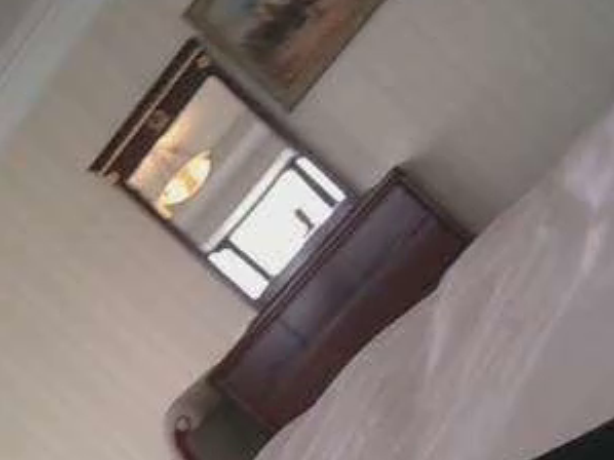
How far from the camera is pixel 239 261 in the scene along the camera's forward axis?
3577 millimetres

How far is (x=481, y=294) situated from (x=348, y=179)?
8.276ft

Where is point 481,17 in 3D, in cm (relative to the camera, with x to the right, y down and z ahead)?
(71.3, -85.4, 334.3)

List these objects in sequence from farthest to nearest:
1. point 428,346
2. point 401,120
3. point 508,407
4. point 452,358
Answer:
1. point 401,120
2. point 428,346
3. point 452,358
4. point 508,407

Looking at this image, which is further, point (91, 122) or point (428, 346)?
point (91, 122)

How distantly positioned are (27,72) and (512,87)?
205.8 centimetres

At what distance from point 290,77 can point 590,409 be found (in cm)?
312.4

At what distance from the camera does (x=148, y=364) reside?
3.73 metres

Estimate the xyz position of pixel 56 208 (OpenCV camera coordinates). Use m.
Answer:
(-1.103, -0.085, 3.729)

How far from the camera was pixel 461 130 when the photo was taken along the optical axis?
11.142 ft

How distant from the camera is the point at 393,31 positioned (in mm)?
3408

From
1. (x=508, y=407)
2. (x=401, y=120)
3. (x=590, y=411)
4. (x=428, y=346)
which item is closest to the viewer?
(x=590, y=411)

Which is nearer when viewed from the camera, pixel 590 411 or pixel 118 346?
pixel 590 411

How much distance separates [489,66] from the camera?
335.2 cm

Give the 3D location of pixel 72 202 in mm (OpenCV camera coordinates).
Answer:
(-1026, -112, 3715)

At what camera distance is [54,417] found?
383.3 centimetres

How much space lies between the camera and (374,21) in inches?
134.46

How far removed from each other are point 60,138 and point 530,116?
2023mm

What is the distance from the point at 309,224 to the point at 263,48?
75.0cm

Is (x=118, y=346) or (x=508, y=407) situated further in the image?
(x=118, y=346)

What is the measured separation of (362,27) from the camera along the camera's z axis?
3425 millimetres

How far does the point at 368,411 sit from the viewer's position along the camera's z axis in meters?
0.99

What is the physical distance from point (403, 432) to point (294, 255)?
277.2cm
